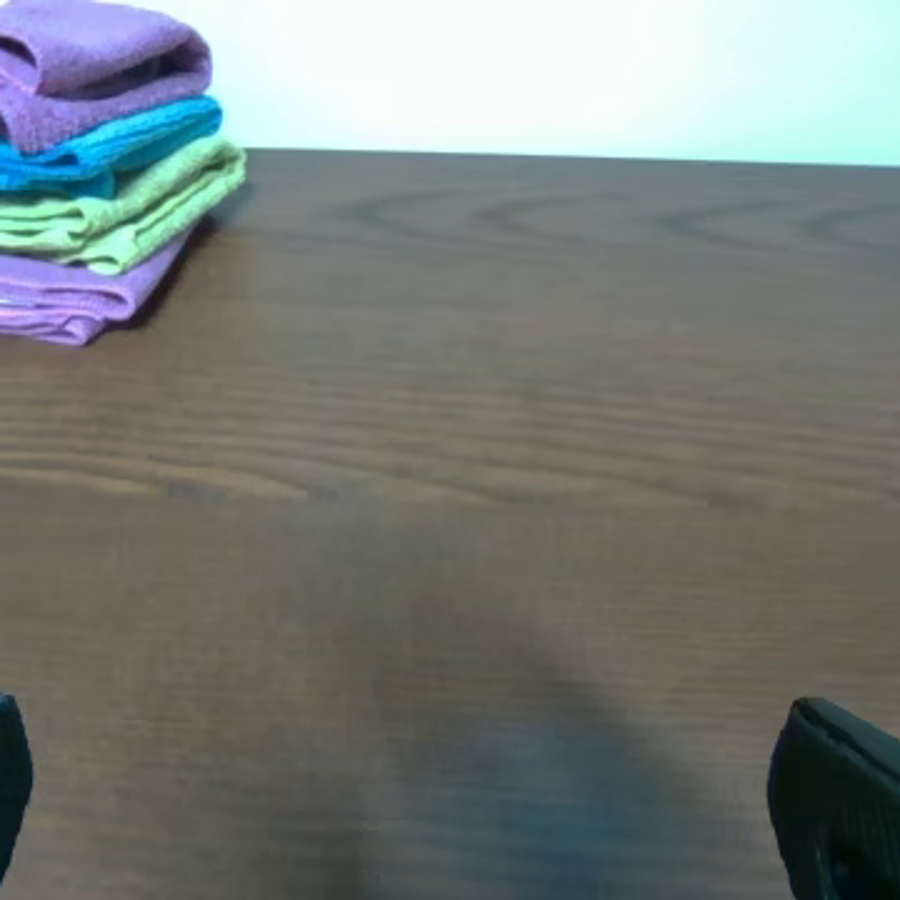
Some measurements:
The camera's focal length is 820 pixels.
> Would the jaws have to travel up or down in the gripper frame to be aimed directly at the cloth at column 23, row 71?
up
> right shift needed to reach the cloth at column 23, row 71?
no
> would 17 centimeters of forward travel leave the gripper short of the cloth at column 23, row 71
yes
